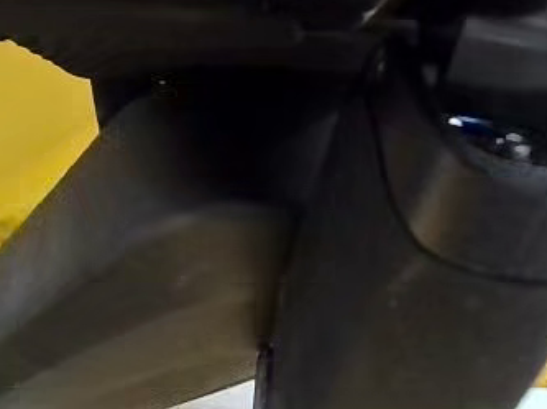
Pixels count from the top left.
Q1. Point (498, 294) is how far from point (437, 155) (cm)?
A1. about 2.2 centimetres

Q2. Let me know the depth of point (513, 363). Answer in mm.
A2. about 77 millimetres

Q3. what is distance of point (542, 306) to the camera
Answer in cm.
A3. about 7.0 centimetres

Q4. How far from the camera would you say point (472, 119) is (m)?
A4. about 0.069 metres

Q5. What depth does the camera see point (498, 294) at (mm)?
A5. about 68 millimetres

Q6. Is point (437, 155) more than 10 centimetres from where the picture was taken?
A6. no

